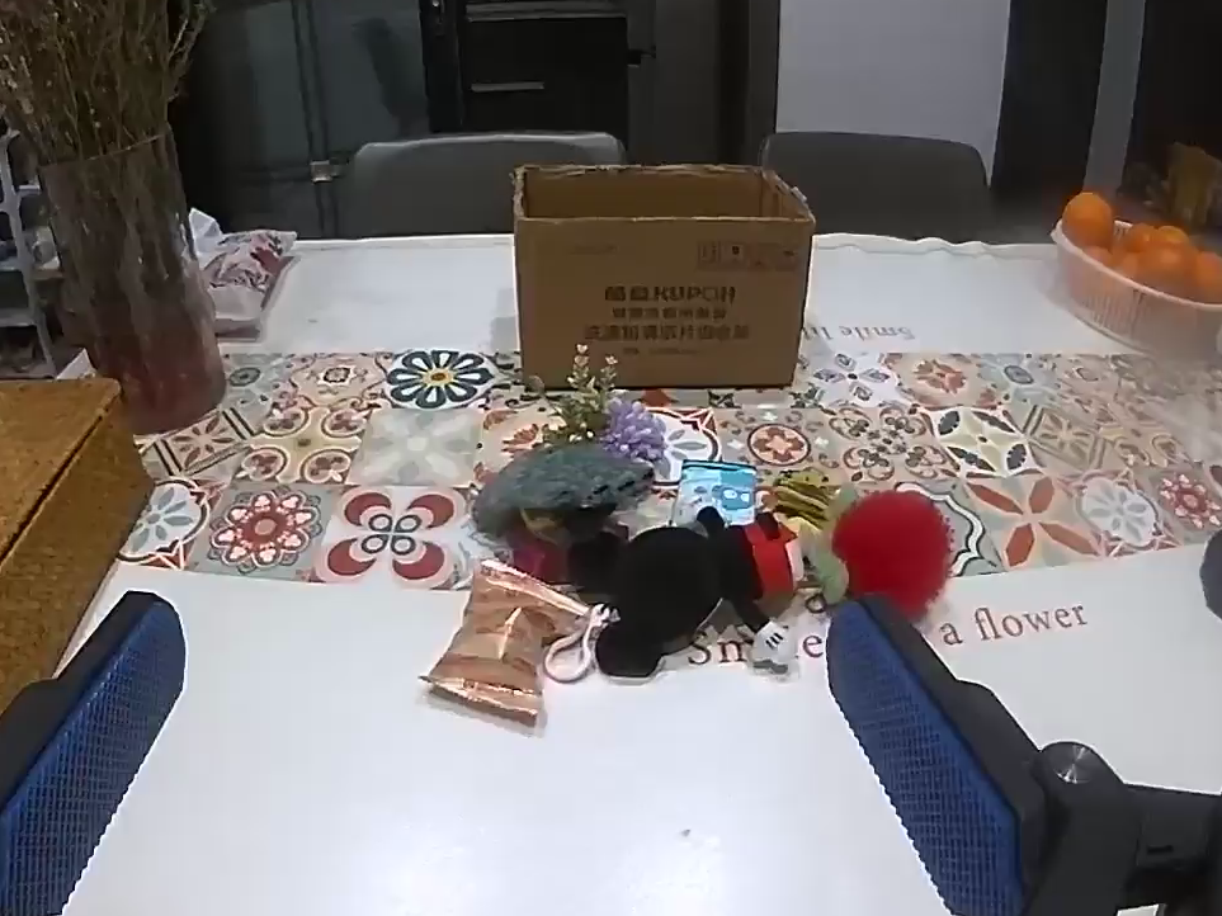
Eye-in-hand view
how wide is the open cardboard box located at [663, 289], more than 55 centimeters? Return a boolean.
False

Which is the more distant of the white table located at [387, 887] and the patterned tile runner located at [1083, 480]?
patterned tile runner

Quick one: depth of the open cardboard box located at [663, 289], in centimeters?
59.2

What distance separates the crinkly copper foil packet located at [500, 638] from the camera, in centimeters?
38.9

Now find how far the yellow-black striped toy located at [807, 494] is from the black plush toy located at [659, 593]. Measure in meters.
0.151

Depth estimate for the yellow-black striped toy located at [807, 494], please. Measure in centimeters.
49.0

